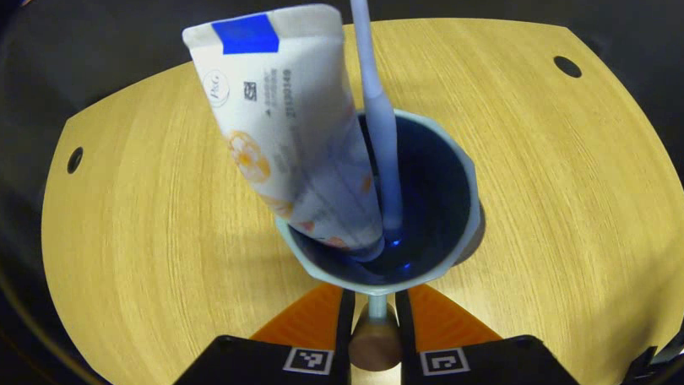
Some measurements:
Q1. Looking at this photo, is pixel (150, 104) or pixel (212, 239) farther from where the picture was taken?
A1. Pixel (150, 104), I'd say.

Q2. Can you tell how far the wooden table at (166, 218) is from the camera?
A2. I'd estimate 24.1 centimeters.

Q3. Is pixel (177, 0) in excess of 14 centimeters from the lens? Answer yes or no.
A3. Yes

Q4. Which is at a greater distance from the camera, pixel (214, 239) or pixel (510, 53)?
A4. It's pixel (510, 53).

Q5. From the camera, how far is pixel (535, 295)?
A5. 16.9 centimeters, roughly.

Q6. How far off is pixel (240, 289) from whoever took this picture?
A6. Around 20.8 centimeters.

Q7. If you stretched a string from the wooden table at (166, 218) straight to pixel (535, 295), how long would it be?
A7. Somewhere around 35.6 centimeters.

